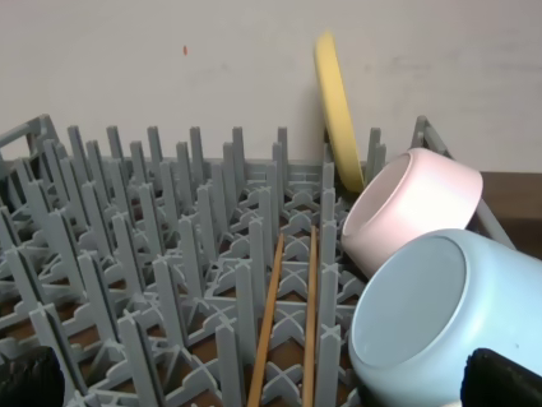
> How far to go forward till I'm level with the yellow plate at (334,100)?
33.0 cm
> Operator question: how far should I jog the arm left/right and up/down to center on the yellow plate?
Right: 7.2 cm / up: 0.8 cm
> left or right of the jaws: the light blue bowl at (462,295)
Right
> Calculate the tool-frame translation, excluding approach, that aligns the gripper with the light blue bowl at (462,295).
Right: 9.5 cm / down: 4.0 cm
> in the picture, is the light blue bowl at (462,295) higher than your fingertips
Yes
